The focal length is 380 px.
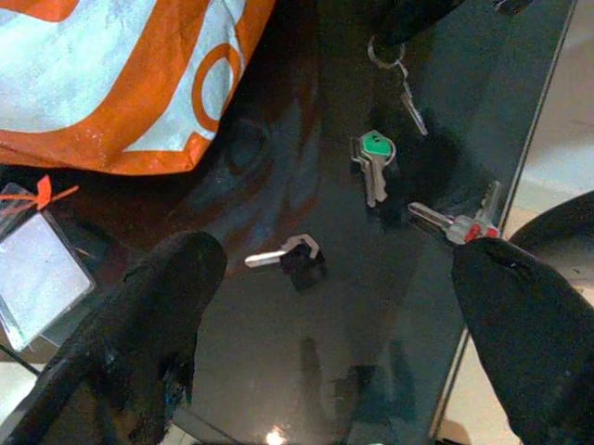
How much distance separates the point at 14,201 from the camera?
26.4cm

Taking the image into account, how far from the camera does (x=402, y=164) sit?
25.6cm

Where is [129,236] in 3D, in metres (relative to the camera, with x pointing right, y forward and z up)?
(-0.119, 0.263, -0.010)

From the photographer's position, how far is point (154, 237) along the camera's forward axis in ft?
0.855

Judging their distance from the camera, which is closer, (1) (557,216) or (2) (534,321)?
(2) (534,321)

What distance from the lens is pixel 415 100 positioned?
0.894 feet

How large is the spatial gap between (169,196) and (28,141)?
0.089 metres

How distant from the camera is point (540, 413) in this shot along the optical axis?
6.6 centimetres

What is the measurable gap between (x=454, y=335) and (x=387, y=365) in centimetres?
4.2

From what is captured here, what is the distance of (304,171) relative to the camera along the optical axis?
0.264 meters

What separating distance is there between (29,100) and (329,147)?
6.85 inches

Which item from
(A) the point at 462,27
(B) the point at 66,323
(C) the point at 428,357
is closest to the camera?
(C) the point at 428,357

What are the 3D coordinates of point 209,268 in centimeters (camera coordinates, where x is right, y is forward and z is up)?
(-2.2, 9.3, -1.1)

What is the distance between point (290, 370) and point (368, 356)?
4.6 centimetres

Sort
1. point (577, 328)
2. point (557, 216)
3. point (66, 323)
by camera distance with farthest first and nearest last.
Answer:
1. point (557, 216)
2. point (66, 323)
3. point (577, 328)

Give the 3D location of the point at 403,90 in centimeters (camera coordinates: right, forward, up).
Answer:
(7.6, 27.7, 9.7)

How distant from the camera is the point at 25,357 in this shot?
0.237m

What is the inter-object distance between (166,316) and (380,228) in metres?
0.188

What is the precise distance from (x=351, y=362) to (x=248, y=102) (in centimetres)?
20.0

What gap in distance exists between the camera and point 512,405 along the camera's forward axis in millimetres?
73

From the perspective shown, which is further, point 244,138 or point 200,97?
point 244,138

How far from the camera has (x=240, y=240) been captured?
9.95 inches

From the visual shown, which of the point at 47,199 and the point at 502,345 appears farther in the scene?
the point at 47,199
